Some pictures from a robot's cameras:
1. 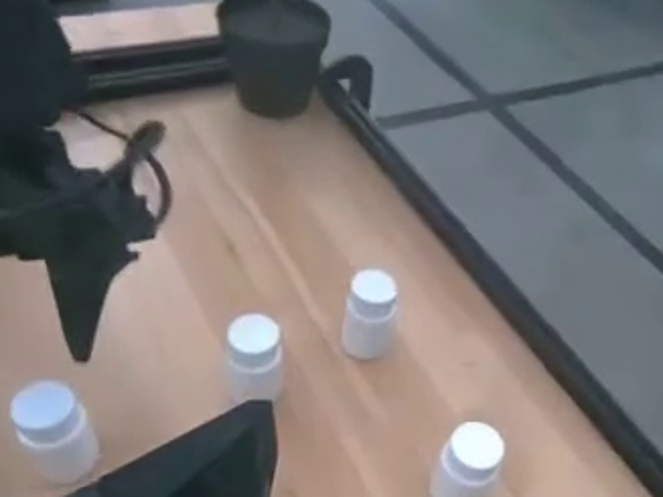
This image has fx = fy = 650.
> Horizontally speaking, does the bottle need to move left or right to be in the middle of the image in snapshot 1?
Right.
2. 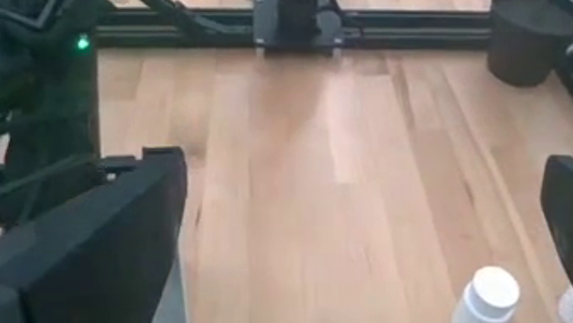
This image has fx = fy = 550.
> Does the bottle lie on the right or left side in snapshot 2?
Right.
